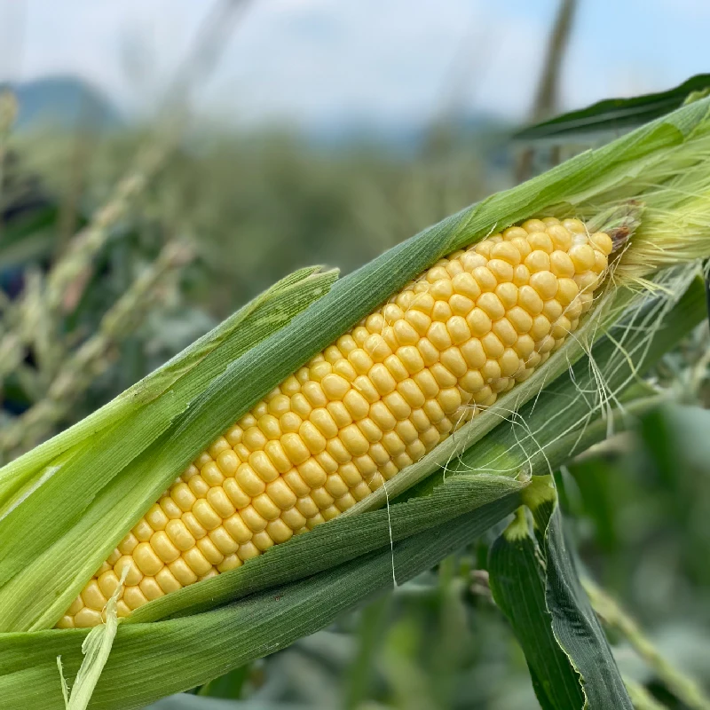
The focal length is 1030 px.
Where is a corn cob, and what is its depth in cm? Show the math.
Location: (363, 408)
Edge pixels: (61, 626), (607, 235)
Span in pixels = sqrt((607 - 61)**2 + (626 - 235)**2) = 672 px
True span ~ 17.5 cm
Depth = focal length * true span / span in pixels = 1030 * 17.5 / 672 = 26.8 cm
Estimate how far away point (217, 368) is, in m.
0.27
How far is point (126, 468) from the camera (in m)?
0.27
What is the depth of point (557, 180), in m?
0.27
